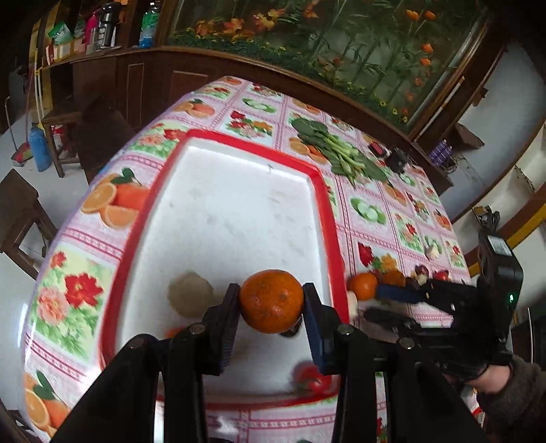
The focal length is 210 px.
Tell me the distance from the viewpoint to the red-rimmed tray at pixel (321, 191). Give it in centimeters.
About 28.3 cm

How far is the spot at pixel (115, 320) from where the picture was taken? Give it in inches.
About 4.7 in

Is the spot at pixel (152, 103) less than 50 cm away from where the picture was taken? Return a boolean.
False

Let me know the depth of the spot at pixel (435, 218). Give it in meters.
About 0.479 m

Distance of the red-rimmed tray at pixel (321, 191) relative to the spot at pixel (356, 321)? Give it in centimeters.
About 17.9 cm

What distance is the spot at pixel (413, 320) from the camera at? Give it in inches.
About 6.0 in

